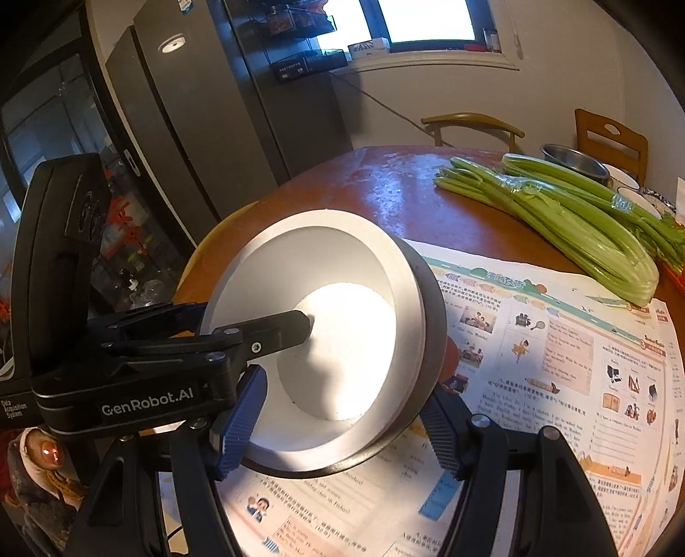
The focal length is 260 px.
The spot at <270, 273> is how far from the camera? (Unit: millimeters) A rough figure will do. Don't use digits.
One hundred forty millimetres.
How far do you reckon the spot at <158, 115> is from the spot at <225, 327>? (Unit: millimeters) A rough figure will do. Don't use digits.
One thousand three hundred millimetres.
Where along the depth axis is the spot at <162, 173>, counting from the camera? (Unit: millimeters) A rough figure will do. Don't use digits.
One thousand sixty-nine millimetres.
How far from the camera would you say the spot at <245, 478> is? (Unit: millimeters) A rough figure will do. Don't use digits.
One hundred eighty millimetres.
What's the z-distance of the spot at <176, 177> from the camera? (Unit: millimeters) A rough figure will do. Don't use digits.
One thousand fifty millimetres.
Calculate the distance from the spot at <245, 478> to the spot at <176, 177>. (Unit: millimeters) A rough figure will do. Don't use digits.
One thousand three hundred ninety-one millimetres.
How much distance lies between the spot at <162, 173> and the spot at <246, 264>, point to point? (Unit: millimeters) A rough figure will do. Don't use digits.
One thousand four hundred seventy millimetres.
